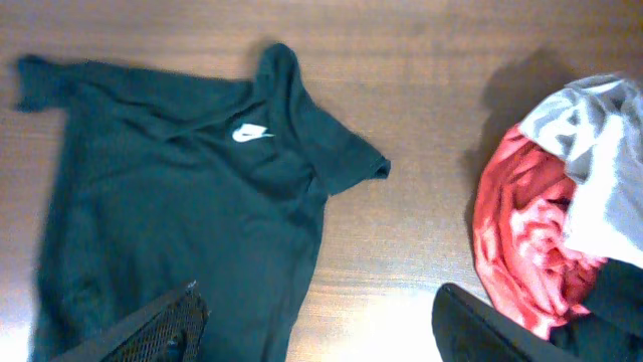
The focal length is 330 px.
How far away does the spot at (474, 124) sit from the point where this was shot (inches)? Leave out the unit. 16.7
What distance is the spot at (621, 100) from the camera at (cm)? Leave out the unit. 33.4
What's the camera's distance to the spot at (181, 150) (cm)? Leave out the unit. 42.7
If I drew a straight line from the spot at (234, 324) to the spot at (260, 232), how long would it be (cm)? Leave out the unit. 11.7
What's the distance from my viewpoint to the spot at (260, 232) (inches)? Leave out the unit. 16.2
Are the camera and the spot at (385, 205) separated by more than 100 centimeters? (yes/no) No
